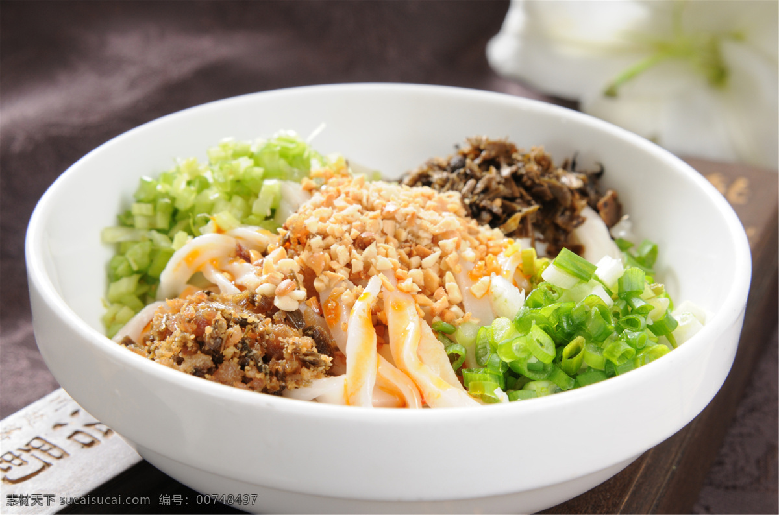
Question: Camera distance of the food in bowl located at (384, 277) (m)?
Answer: 0.214 meters

Question: Camera distance of the crushed peanut topping located at (393, 241) (m)?
Answer: 0.226 meters

Question: Camera distance of the chopped celery (m)?
Answer: 0.259 meters

